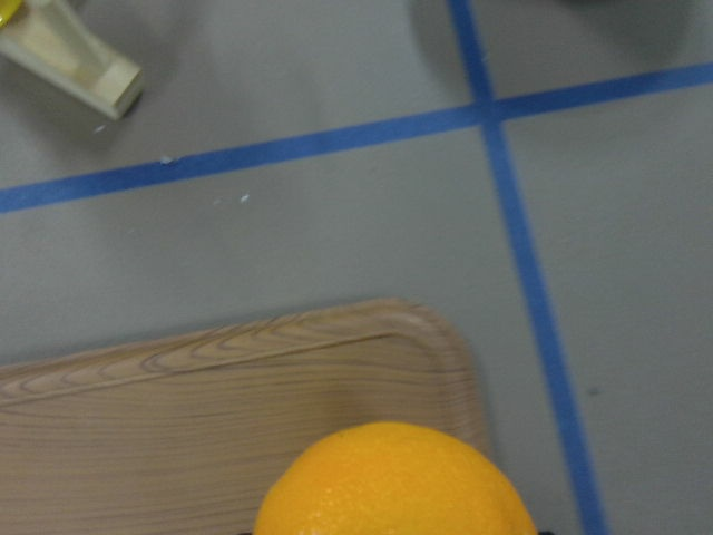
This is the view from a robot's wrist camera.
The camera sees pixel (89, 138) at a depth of 21 cm.
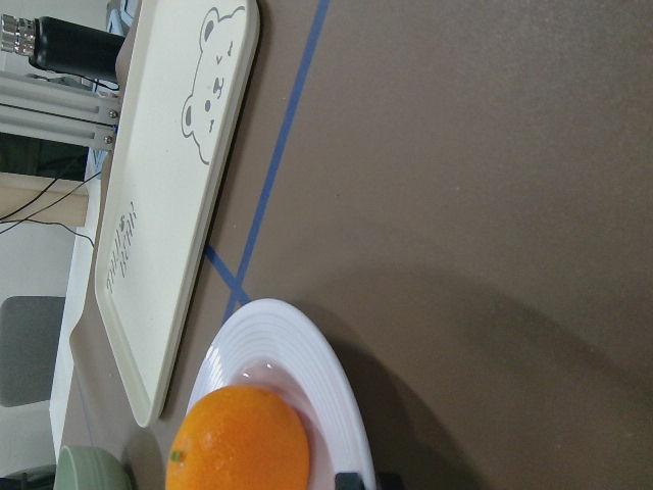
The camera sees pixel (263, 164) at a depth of 30 cm.
